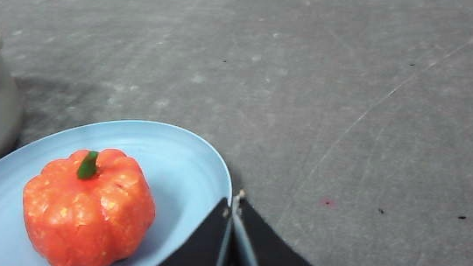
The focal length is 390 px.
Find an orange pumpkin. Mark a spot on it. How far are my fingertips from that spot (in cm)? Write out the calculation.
Where the fingertips would meet: at (232, 208), depth ≈ 13.4 cm
Orange pumpkin: at (88, 205), depth ≈ 22.9 cm
Forward = object depth - fingertip depth = 22.9 - 13.4 = 9.5 cm
Right of the fingertips ≈ -8.3 cm
Down from the fingertips ≈ 1.7 cm
Distance = √(forward² + right² + down²) = √(9.5² + (-8.3)² + 1.7²) = 12.7 cm
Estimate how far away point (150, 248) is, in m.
0.268
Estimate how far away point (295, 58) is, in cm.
50.7
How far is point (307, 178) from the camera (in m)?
0.318
